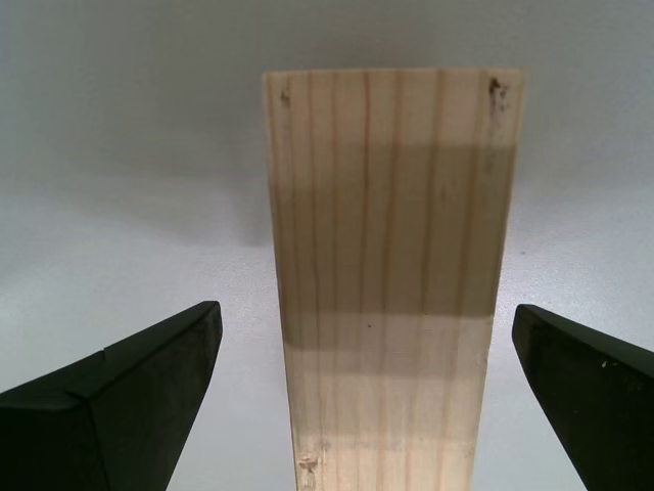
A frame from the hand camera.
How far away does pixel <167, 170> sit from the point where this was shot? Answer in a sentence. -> The range from the camera to pixel <167, 170> is 12.1cm.
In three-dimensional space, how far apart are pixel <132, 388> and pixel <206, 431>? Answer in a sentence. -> As the crow flies, pixel <132, 388> to pixel <206, 431> is 11.1cm.
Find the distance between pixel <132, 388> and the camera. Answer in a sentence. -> From the viewpoint of this photo, pixel <132, 388> is 6.7cm away.
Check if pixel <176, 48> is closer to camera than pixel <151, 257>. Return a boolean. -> true
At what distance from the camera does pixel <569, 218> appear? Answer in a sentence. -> Seen from the camera, pixel <569, 218> lies at a depth of 12.6cm.
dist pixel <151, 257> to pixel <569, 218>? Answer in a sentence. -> Pixel <569, 218> lies at a distance from pixel <151, 257> of about 13.7cm.
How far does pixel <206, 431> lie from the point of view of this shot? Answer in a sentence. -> The camera is separated from pixel <206, 431> by 16.4cm.
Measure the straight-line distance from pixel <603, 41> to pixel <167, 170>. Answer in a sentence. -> The 3D distance between pixel <603, 41> and pixel <167, 170> comes to 12.9cm.
